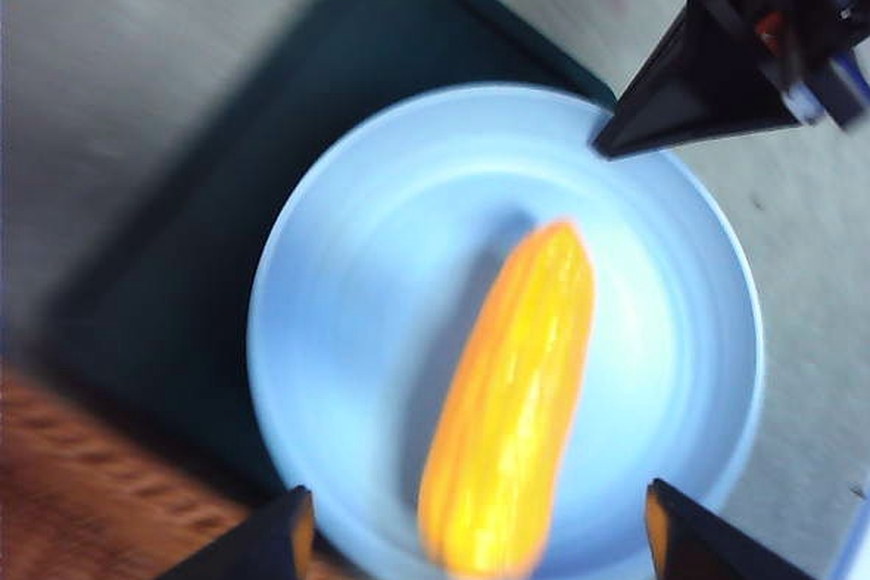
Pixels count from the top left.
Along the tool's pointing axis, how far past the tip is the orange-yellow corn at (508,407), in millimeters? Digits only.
113
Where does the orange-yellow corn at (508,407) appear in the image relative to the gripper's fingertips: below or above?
above
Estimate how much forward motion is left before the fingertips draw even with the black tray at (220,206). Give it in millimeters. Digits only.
206
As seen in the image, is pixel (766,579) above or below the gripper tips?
below
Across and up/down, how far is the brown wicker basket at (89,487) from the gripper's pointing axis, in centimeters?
left 14.4 / down 6.5
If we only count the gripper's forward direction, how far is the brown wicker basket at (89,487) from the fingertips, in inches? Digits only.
4.2
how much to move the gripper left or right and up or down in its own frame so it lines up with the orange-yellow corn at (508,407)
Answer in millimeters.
right 9 / down 36
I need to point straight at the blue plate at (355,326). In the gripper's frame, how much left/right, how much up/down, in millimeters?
left 55 / down 23
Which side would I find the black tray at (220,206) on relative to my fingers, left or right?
left
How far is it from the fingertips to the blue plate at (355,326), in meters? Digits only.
0.176
